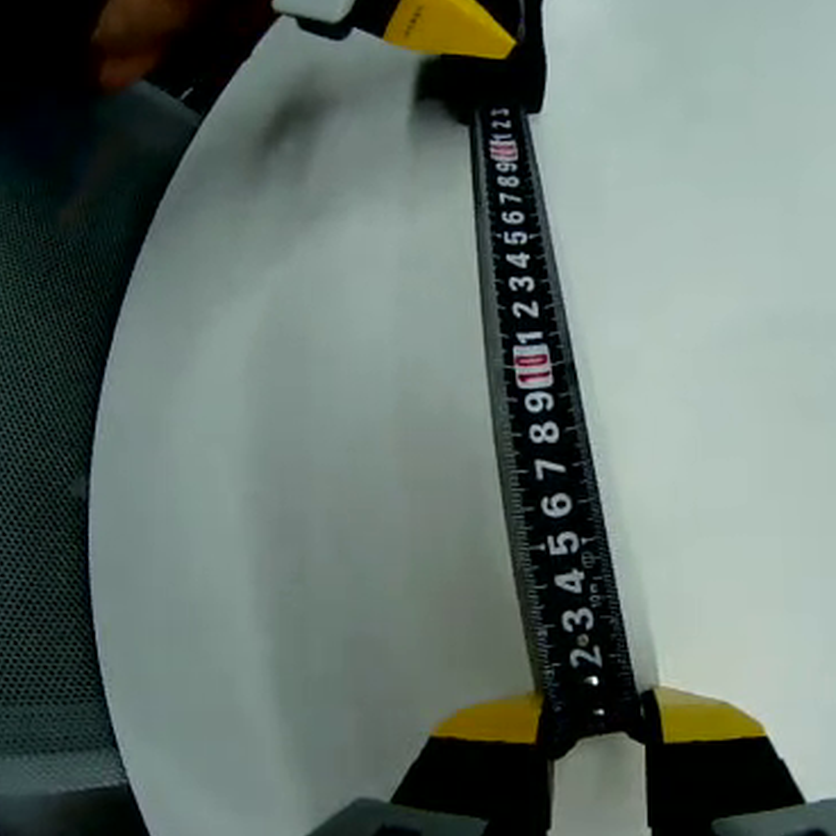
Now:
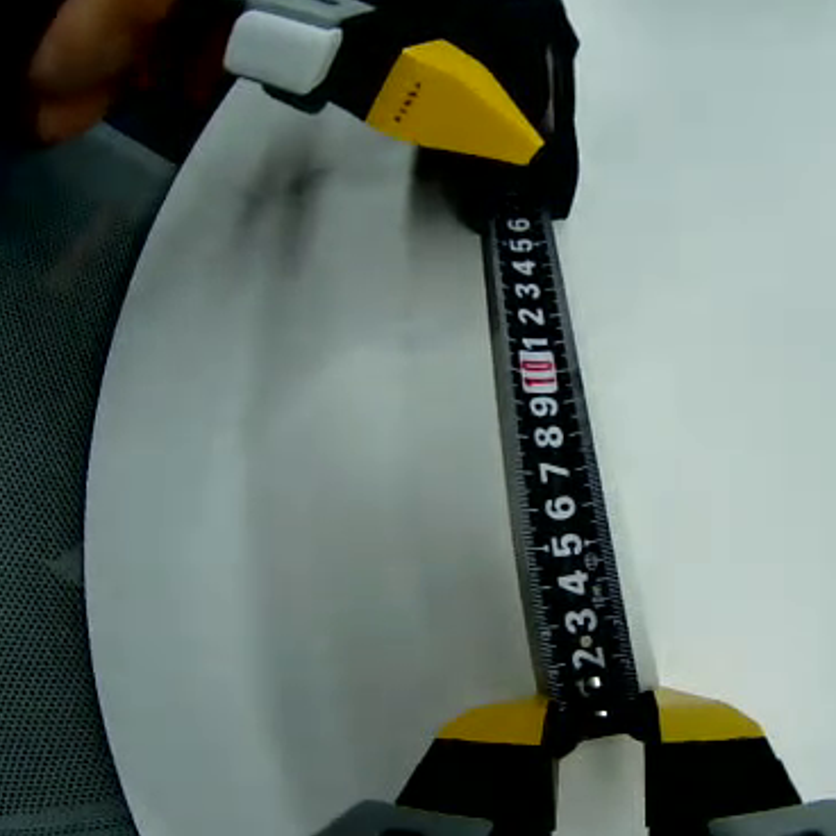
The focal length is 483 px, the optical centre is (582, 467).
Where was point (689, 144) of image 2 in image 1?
[646, 64]
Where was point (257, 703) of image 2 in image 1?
[239, 517]
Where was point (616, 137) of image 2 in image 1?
[583, 62]
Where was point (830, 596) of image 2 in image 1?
[785, 388]
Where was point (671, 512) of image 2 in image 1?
[625, 308]
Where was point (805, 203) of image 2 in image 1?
[748, 102]
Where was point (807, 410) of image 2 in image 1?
[749, 239]
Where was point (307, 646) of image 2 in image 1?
[293, 449]
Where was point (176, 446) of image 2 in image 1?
[194, 312]
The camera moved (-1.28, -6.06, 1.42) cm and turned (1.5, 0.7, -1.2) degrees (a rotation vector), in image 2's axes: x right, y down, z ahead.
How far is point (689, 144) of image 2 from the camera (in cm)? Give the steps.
Match in image 1: (646, 64)
Lens distortion: too large to triangulate
Depth ≈ 17.8 cm
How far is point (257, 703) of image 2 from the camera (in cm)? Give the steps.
Match in image 1: (239, 517)
Lens distortion: too large to triangulate
Depth ≈ 12.0 cm
